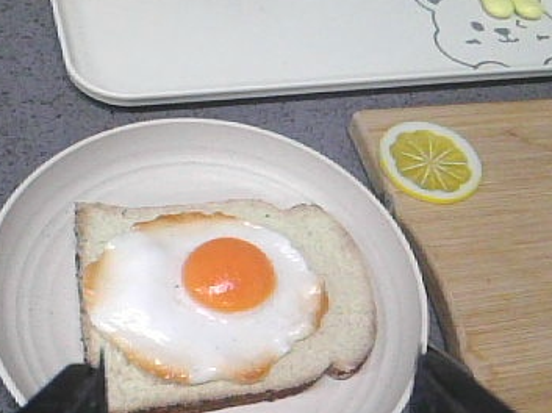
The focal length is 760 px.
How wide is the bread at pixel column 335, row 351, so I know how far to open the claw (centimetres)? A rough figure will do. 13
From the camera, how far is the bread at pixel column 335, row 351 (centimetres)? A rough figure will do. 34
